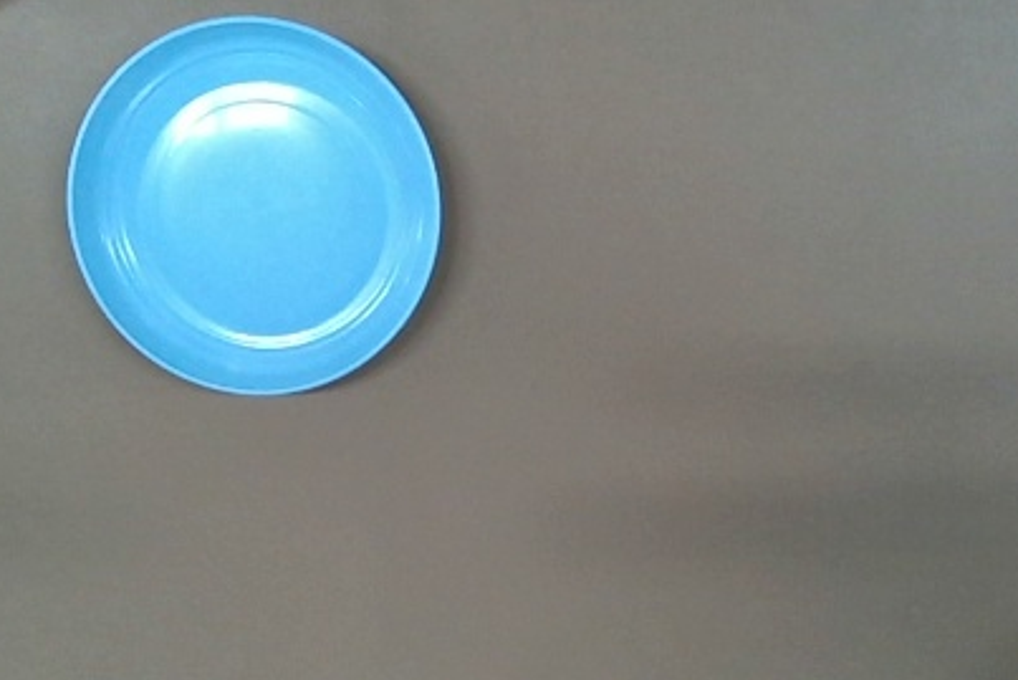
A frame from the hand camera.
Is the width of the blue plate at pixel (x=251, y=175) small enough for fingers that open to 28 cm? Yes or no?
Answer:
yes
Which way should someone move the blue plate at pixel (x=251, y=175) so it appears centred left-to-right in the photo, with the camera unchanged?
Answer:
right
